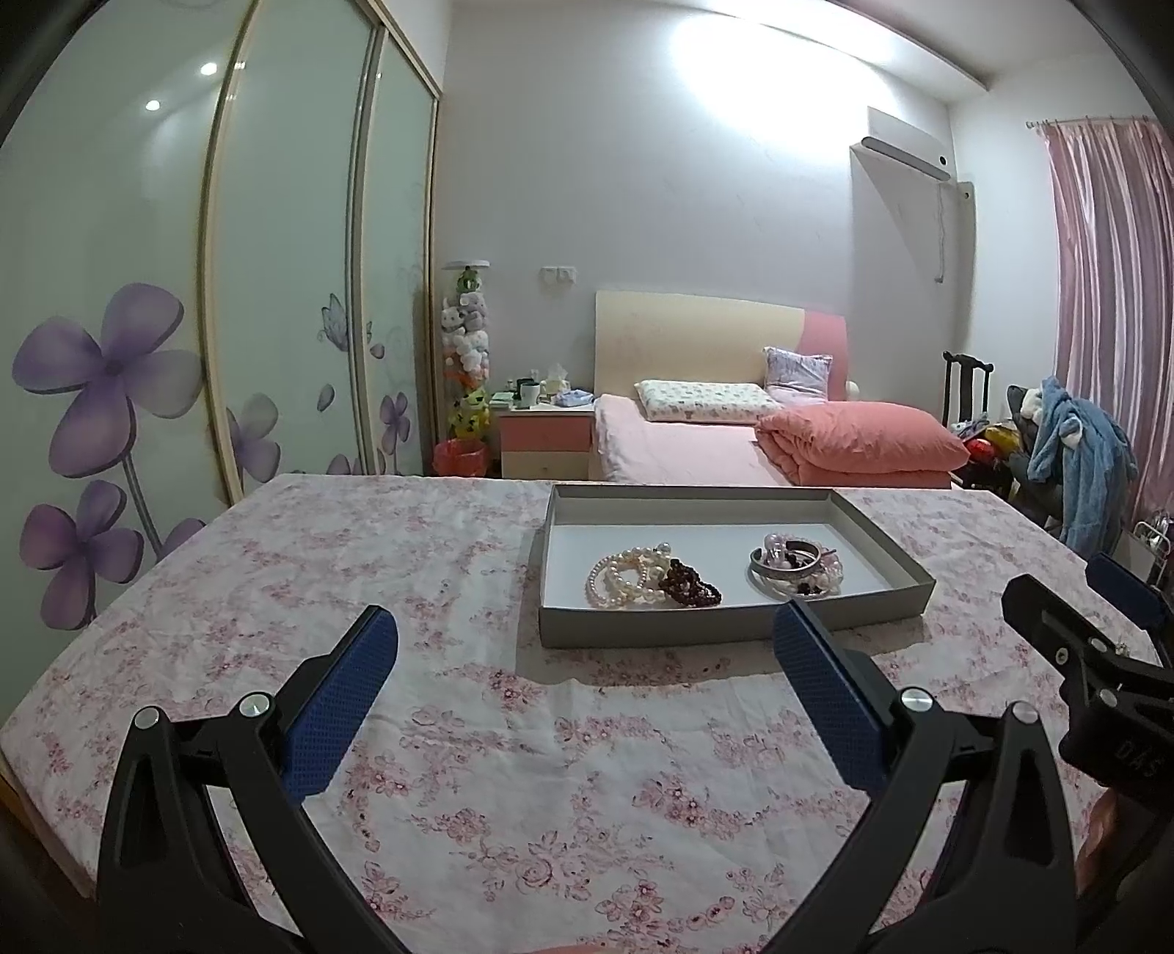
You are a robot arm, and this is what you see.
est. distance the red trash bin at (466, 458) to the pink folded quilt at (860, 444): 1658 mm
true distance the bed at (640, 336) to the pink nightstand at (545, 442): 748 mm
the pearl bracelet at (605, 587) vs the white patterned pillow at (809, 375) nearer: the pearl bracelet
